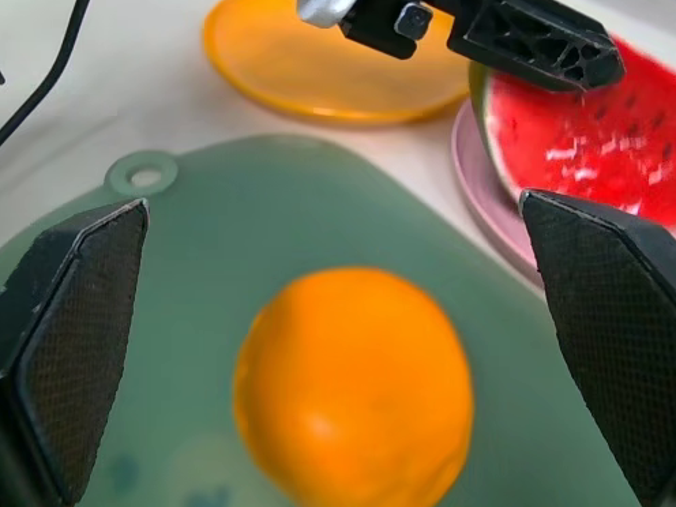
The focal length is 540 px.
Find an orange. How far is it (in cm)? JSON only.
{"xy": [353, 389], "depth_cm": 13.9}
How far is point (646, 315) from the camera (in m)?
0.066
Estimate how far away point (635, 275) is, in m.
0.068
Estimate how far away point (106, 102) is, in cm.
33.3
